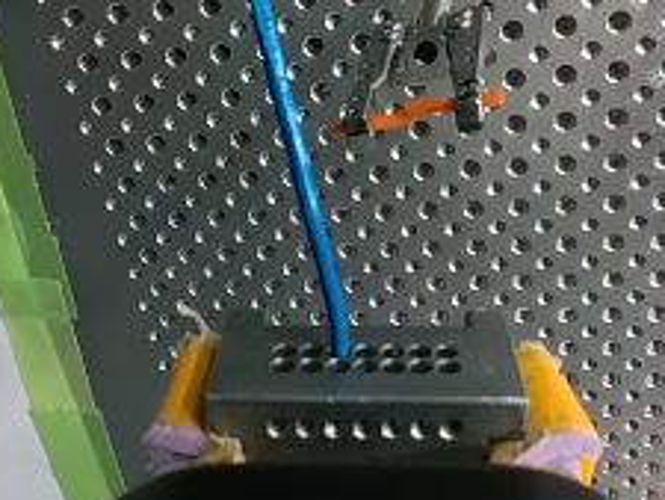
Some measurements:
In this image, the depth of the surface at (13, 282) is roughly 463 millimeters.
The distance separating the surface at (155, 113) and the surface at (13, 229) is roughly 106 millimeters.
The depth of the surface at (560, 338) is 423 millimeters.
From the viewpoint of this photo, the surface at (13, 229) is 444 millimeters away.
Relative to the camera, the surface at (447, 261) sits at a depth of 410 millimeters.
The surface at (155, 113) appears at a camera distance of 393 millimeters.
